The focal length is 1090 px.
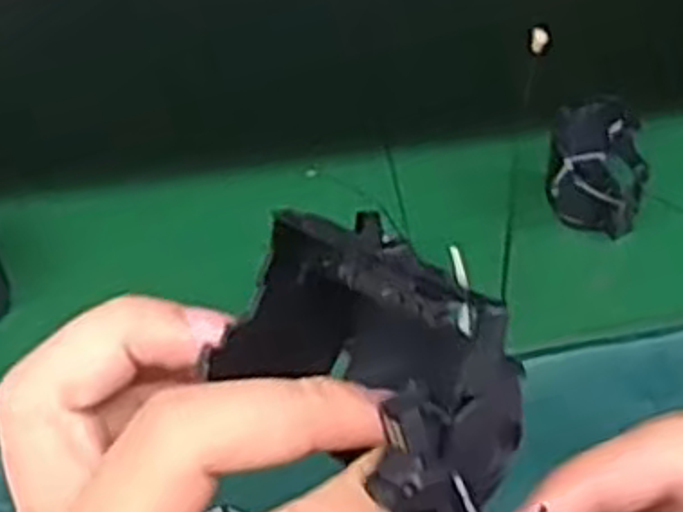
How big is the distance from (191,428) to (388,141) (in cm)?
59.4

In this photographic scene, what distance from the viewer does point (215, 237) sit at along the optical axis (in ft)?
1.97

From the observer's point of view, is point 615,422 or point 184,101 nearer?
point 615,422

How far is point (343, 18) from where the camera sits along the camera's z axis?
787 mm

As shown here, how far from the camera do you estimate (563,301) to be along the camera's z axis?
0.57m

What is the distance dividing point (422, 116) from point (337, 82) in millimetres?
64

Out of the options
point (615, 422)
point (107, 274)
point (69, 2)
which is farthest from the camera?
point (69, 2)

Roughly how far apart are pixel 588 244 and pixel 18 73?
41.8cm

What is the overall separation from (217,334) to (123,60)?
573 mm

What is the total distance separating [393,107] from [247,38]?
0.363ft

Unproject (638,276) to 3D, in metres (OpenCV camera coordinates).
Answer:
(0.161, 0.011, 0.580)

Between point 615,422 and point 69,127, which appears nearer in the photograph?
point 615,422

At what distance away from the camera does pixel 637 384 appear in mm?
524

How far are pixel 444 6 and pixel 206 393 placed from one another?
0.58m

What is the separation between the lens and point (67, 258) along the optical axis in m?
0.58

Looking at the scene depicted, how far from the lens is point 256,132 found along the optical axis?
0.82 meters

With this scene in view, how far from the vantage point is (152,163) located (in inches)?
32.15

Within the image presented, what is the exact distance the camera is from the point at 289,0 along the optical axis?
787mm

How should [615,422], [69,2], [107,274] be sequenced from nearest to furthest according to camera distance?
[615,422] < [107,274] < [69,2]

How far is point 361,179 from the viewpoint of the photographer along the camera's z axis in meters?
0.59

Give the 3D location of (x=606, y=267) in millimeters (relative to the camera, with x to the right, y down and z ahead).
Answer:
(141, 6, 571)

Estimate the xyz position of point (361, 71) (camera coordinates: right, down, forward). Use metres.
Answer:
(0.016, -0.130, 0.798)
